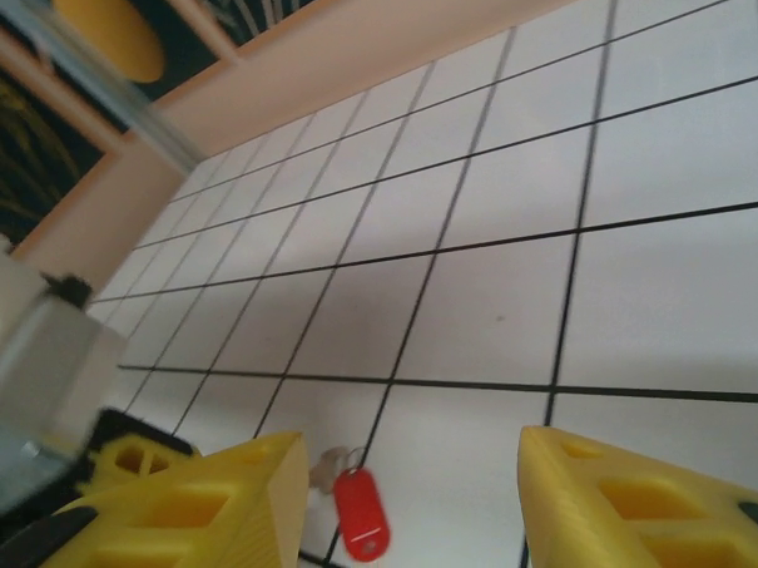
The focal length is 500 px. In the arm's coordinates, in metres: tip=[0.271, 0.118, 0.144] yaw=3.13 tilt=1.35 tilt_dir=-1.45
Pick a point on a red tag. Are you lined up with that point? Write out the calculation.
Red tag: at (363, 520)
Going straight down, the gripper lands: below the picture
Gap right in the picture ≈ -0.104 m
Gap up in the picture ≈ 0.054 m
Picture right, in the arm's axes = (cos(yaw), sin(yaw)) = (cos(3.13), sin(3.13)) = (-1.000, 0.012)
Picture up, in the arm's axes = (-sin(yaw), cos(yaw)) = (-0.012, -1.000)
Move = gap right · picture right + gap up · picture up = -0.104 · (-1.000, 0.012) + 0.054 · (-0.012, -1.000) = (0.103, -0.055) m
New position = tip + move = (0.271, 0.118) + (0.103, -0.055) = (0.374, 0.063) m
Length of the move = √(0.103² + (-0.055)²) = 0.117 m
Lined up (within 0.02 m)? 0.117 ≥ 0.02, so no
